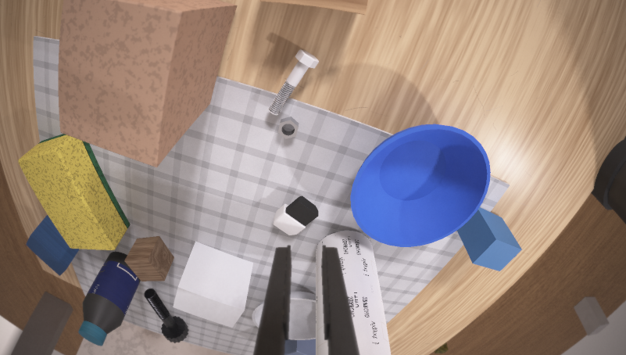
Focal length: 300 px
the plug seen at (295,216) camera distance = 9.4 inches
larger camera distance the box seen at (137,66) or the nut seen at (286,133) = the nut
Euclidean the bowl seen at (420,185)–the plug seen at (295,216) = 4.1 inches
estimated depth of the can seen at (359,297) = 7.8 inches
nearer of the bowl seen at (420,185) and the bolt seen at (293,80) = the bolt
